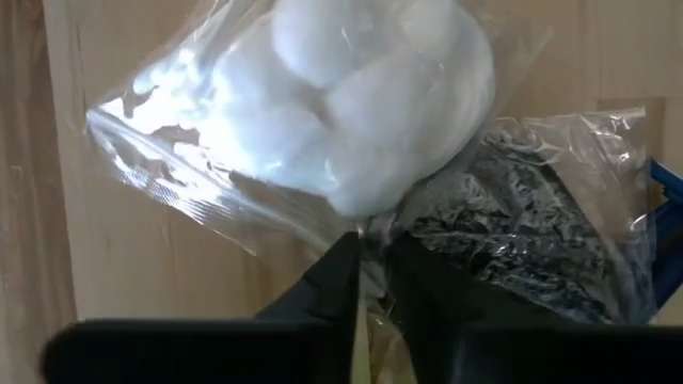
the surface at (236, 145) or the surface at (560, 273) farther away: The surface at (560, 273).
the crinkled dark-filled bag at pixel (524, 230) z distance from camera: 11 cm.
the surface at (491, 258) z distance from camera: 11 cm.
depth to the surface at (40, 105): 10 cm.
